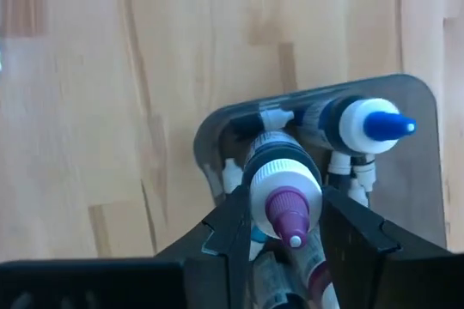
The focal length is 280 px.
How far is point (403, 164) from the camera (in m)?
0.25
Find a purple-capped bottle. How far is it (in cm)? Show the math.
Position in the image: (286, 202)
Edges: (250, 189), (320, 189)
Size in the image = 320 - 250 = 70 px
True size: about 2.5 cm
Depth = focal length * true size / size in the image = 280 * 2.5 / 70 = 10.0 cm
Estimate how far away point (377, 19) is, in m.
0.23
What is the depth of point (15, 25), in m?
0.20
